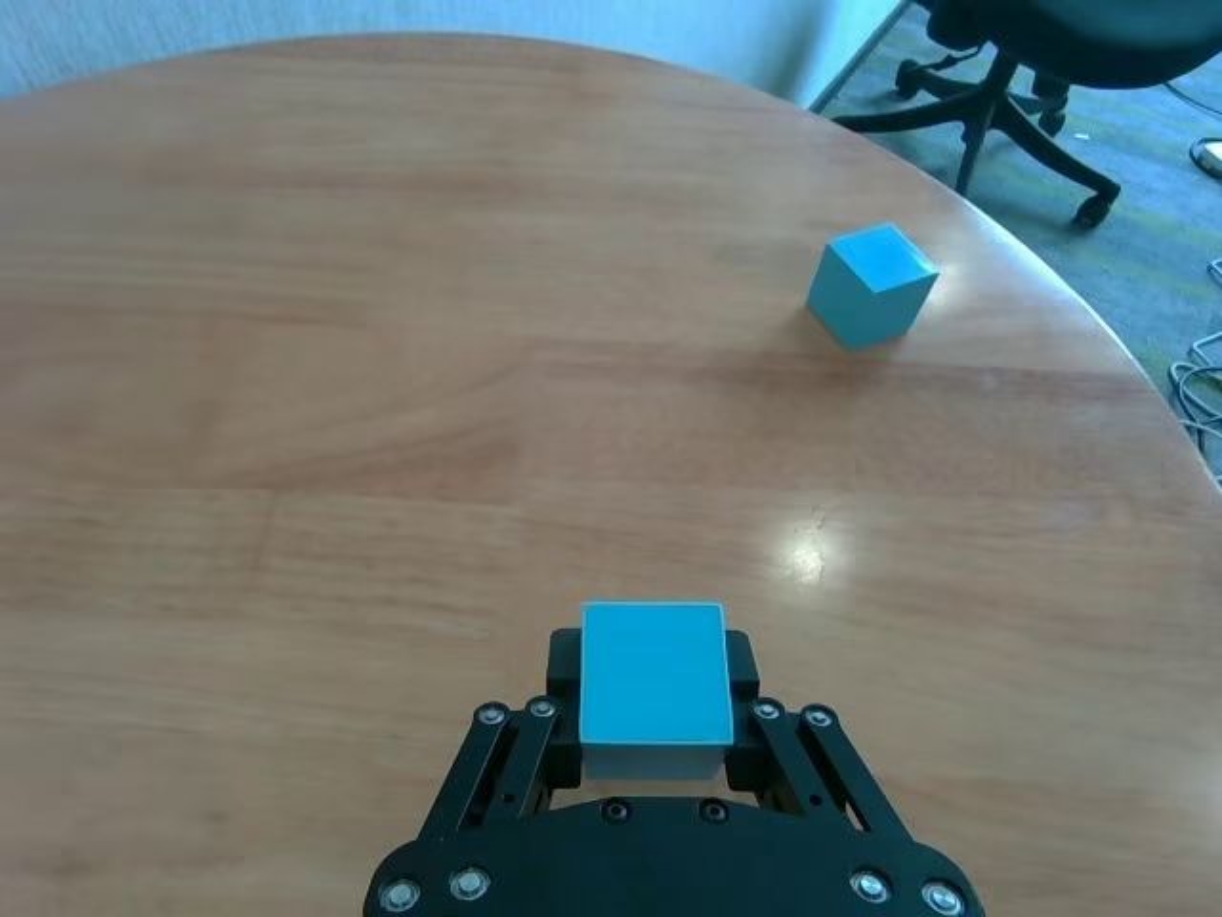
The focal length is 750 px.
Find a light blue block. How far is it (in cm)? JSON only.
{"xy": [871, 285], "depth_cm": 26.3}
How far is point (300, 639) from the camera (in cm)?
21.2
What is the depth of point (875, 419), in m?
0.266
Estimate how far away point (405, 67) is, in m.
0.393
